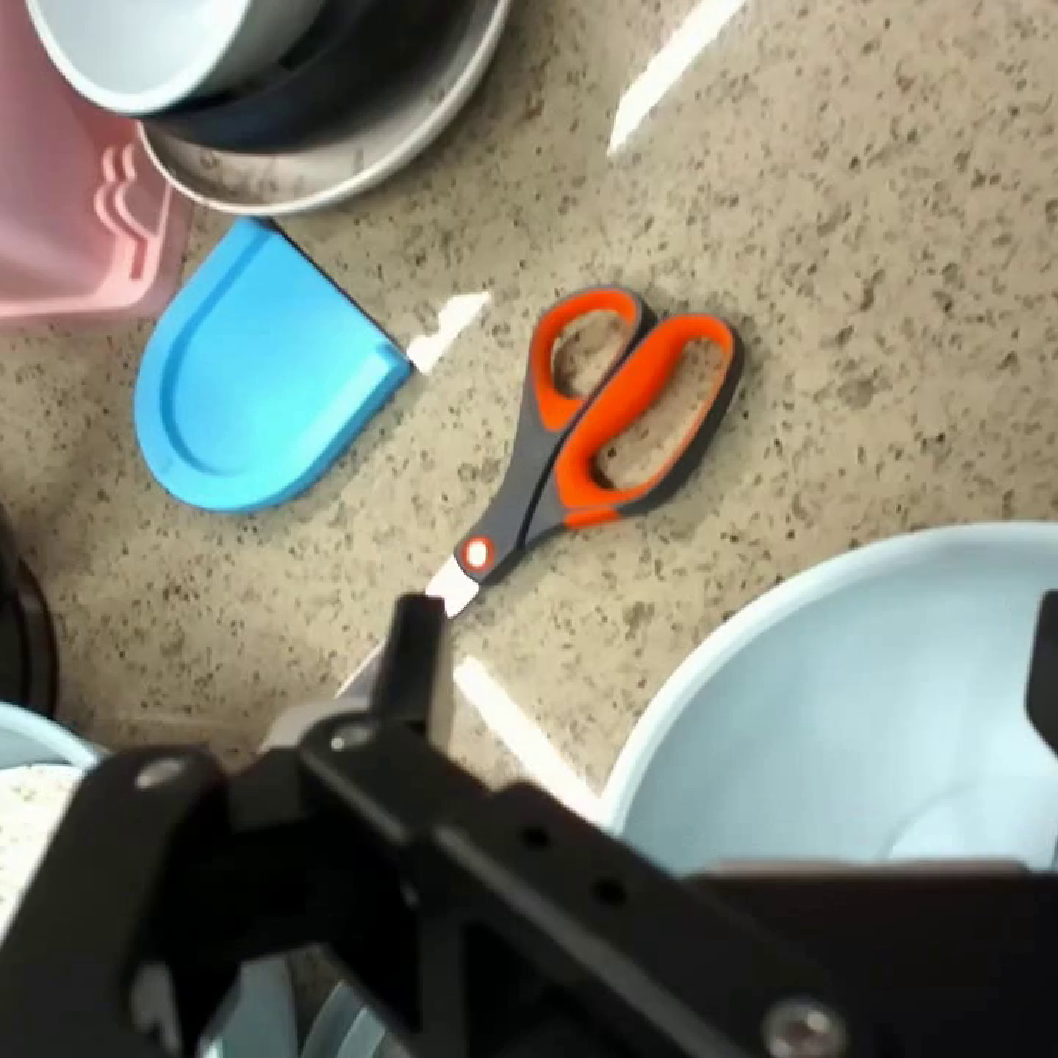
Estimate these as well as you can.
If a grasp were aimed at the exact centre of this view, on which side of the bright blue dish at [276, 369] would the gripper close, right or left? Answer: right
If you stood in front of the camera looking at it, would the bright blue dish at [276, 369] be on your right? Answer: yes
